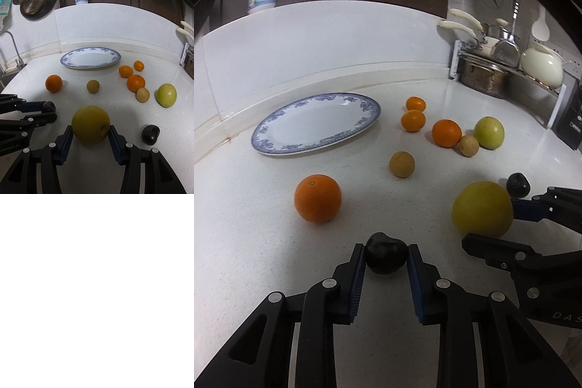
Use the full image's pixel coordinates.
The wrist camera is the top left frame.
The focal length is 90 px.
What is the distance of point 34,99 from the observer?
0.179 m

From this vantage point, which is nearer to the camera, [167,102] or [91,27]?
[167,102]

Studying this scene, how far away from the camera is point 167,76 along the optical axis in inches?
9.95

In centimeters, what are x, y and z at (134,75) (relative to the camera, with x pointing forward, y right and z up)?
(18.1, 7.9, 4.6)

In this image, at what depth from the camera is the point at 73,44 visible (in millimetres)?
385

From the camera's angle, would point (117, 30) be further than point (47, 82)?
Yes

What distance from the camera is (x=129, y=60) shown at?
312mm

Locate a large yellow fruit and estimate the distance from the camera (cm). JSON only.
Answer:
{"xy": [90, 124], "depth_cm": 9.0}

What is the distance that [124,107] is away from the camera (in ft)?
0.529

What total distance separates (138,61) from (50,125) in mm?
279

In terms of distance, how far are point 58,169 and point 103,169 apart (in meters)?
0.061

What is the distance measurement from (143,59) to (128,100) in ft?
0.901

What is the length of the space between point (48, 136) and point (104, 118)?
0.095 metres

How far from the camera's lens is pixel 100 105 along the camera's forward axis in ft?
0.543

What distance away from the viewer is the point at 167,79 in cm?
23.7

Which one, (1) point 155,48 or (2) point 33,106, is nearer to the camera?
(2) point 33,106

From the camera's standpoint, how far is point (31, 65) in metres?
0.341

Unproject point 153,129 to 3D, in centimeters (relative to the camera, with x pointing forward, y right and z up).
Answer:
(10.3, 7.9, -4.3)
